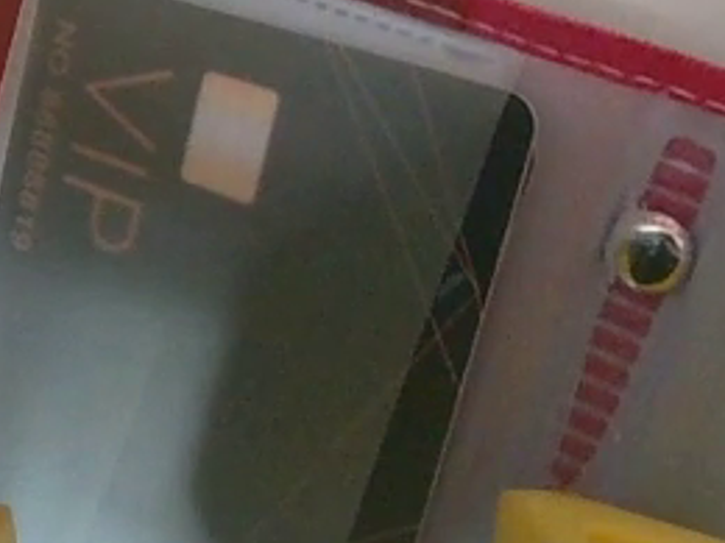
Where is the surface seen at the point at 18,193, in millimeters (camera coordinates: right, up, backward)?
(-37, 8, -116)

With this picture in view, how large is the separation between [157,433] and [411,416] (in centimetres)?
2.7

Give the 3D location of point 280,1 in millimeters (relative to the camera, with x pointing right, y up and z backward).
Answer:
(-8, 26, -103)

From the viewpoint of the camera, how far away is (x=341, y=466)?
4.10 inches

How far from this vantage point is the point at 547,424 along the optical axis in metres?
0.10

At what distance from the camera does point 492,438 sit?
0.327 ft

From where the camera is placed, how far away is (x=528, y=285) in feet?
0.32

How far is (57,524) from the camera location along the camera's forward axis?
118mm

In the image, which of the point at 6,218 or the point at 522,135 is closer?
the point at 522,135

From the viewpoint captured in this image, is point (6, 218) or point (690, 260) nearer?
point (690, 260)

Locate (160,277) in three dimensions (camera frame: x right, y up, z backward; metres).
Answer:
(-0.020, -0.001, -0.109)

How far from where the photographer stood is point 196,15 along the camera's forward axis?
10.6 cm

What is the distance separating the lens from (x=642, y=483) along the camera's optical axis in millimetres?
98

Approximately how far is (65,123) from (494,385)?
0.168ft

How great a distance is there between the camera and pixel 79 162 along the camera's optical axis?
4.42 inches

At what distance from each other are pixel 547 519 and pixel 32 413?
0.191ft

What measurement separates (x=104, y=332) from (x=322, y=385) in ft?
0.08

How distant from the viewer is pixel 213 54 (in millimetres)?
105

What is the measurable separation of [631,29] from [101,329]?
0.06 meters
